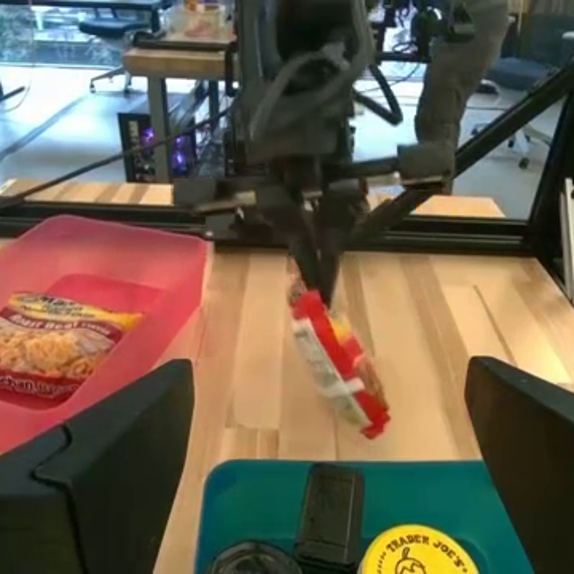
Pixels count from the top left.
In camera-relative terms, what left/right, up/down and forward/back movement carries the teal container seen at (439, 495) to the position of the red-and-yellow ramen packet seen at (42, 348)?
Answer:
Left: 284 mm / up: 81 mm / forward: 84 mm
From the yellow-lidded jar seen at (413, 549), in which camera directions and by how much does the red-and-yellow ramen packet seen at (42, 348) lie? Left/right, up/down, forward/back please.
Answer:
Left: 245 mm / up: 64 mm / forward: 184 mm
